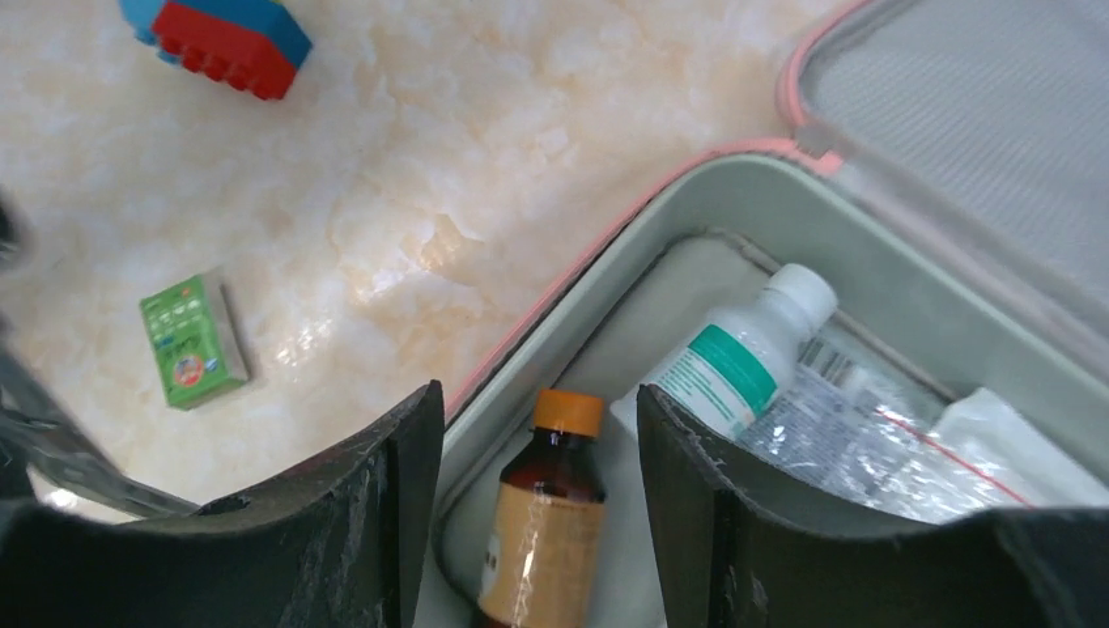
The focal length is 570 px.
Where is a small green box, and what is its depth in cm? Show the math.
Pixel: (186, 317)
Endpoints: (175, 286), (211, 398)
Span in the image = √((211 - 175)² + (398 - 286)²) = 118 px
Physical span ≈ 5.9 cm
Distance from the camera = focal length · physical span / span in the image = 570 · 5.9 / 118 = 28.5 cm
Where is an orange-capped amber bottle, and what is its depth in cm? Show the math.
Pixel: (540, 555)
Endpoints: (497, 505), (600, 524)
Span in the image = √((600 - 497)² + (524 - 505)²) = 105 px
Physical span ≈ 4.1 cm
Distance from the camera = focal length · physical span / span in the image = 570 · 4.1 / 105 = 22.3 cm
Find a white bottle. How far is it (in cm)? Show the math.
Pixel: (726, 373)
Endpoints: (701, 328), (771, 401)
Span in the image = √((771 - 701)² + (401 - 328)²) = 101 px
Physical span ≈ 3.9 cm
Distance from the camera = focal length · physical span / span in the image = 570 · 3.9 / 101 = 22.0 cm
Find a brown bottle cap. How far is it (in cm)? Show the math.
Pixel: (568, 411)
Endpoints: (535, 406), (600, 418)
Span in the image = √((600 - 535)² + (418 - 406)²) = 66 px
Physical span ≈ 2.7 cm
Distance from the camera = focal length · physical span / span in the image = 570 · 2.7 / 66 = 23.3 cm
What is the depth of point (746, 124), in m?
0.290
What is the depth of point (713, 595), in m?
0.081
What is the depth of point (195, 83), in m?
0.321
